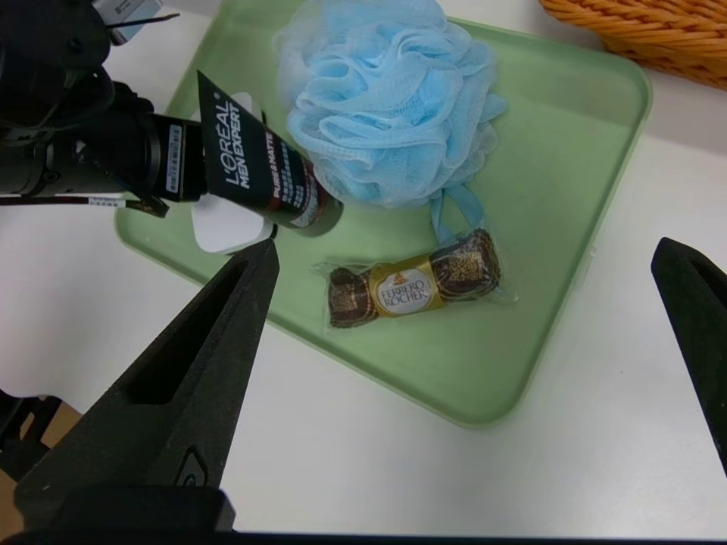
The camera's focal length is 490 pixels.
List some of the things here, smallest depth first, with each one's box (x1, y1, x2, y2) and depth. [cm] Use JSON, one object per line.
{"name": "blue mesh bath sponge", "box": [275, 0, 507, 208], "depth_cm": 27.4}
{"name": "Ferrero Rocher chocolate pack", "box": [327, 229, 501, 329], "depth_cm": 30.6}
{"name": "green tray", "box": [116, 0, 651, 426], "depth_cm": 34.1}
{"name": "white plastic object", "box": [192, 92, 275, 254], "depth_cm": 37.1}

